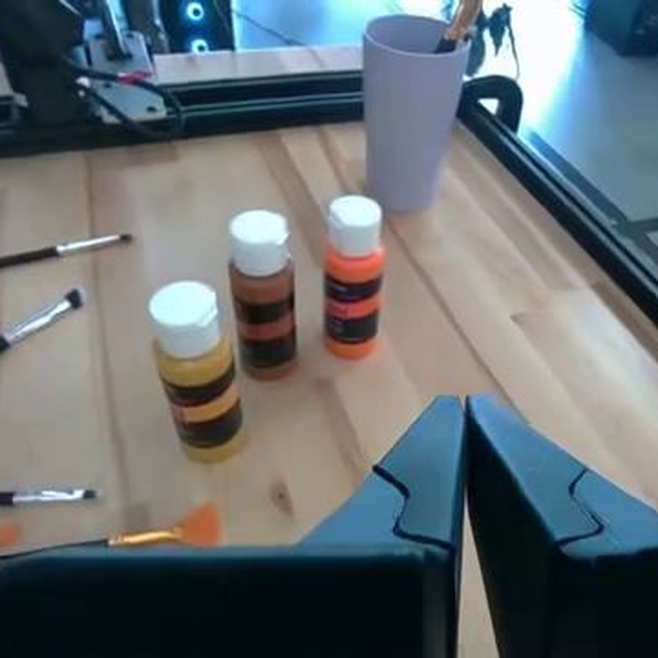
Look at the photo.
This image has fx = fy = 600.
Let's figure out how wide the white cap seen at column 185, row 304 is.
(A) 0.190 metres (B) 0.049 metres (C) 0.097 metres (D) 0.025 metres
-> (D) 0.025 metres
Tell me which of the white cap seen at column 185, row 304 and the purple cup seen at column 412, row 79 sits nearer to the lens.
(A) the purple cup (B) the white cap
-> (B) the white cap
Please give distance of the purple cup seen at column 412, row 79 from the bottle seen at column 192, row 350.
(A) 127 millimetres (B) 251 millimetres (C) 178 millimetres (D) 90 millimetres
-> (B) 251 millimetres
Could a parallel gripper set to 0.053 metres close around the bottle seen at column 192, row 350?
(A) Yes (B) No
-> (A) Yes
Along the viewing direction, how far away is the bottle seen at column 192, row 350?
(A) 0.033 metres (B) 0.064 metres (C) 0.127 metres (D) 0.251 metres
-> (D) 0.251 metres
